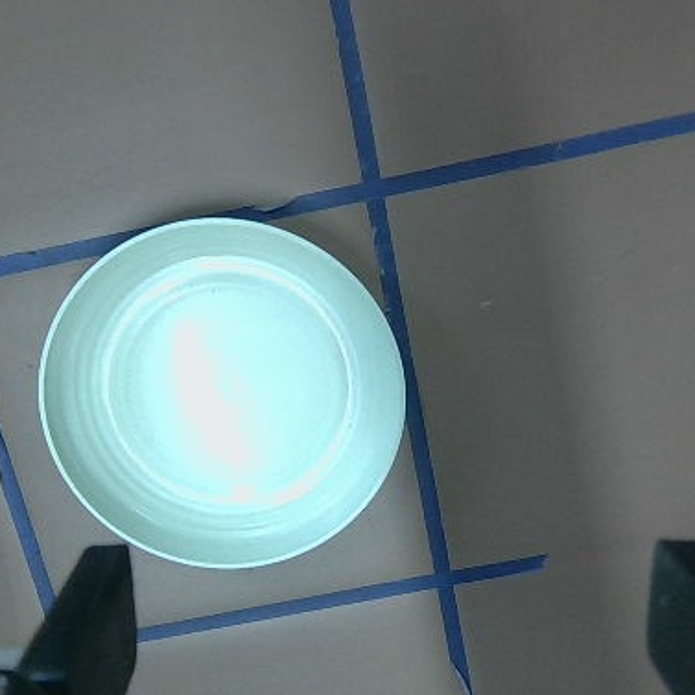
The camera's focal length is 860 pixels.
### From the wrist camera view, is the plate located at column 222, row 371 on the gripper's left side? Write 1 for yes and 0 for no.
1

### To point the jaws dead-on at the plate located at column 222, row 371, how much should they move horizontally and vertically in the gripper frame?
7.8 cm left and 3.7 cm down

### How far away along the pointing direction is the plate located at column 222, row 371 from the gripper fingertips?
31.7 cm

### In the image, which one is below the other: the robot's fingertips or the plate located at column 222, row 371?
the robot's fingertips

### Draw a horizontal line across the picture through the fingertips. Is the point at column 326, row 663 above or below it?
below

